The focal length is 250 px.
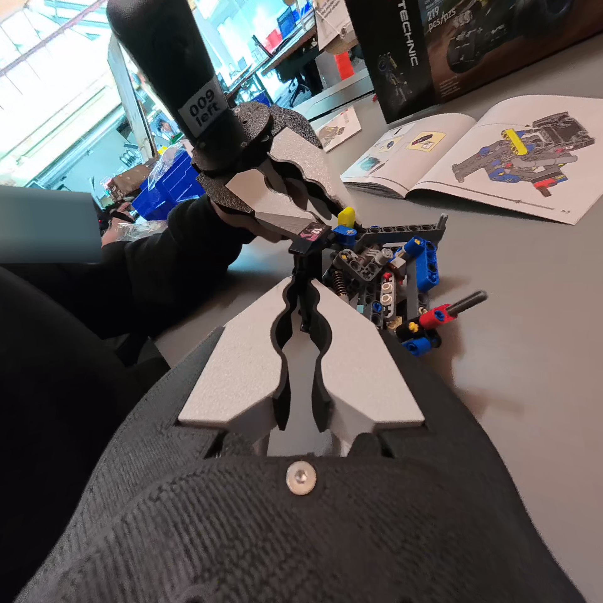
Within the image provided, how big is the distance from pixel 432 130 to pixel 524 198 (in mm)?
143

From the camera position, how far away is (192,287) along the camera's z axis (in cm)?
34.1

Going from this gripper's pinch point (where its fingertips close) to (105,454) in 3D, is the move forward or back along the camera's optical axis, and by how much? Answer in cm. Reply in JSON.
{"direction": "back", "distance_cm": 9.5}

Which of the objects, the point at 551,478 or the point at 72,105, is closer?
the point at 551,478

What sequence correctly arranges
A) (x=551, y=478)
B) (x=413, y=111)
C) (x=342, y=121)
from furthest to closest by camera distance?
(x=342, y=121) > (x=413, y=111) > (x=551, y=478)

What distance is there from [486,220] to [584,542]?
180 mm

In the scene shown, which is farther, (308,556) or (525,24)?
(525,24)

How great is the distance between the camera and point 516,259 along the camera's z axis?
0.161m

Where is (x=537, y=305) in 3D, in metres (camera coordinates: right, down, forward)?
(0.131, 0.002, 0.140)

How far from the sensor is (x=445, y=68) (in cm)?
28.6

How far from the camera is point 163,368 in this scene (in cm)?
32.4

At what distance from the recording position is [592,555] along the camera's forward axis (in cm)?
8.9

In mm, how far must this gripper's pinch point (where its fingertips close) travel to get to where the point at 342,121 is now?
453

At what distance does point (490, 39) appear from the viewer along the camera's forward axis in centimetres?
25.5

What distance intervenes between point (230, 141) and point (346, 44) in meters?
0.383

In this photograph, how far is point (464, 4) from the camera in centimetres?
24.4

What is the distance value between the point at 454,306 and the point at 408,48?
13.32 inches

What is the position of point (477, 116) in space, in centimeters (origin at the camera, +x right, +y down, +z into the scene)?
(18.3, -19.2, 26.3)

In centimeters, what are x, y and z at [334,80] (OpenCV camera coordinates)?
(29.9, -197.1, 226.0)

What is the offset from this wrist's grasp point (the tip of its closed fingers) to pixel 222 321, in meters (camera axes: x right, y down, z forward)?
(-0.097, 0.038, 0.157)

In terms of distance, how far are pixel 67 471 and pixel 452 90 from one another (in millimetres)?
527

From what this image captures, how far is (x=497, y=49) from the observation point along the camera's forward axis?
26.0cm

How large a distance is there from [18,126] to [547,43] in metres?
6.500

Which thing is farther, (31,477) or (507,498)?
(31,477)

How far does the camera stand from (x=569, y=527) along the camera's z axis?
3.70 inches

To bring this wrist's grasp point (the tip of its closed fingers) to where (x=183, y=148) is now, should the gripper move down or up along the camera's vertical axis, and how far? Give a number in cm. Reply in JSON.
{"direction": "up", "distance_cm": 49.2}

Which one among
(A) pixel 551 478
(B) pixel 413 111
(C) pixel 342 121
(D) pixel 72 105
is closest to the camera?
(A) pixel 551 478
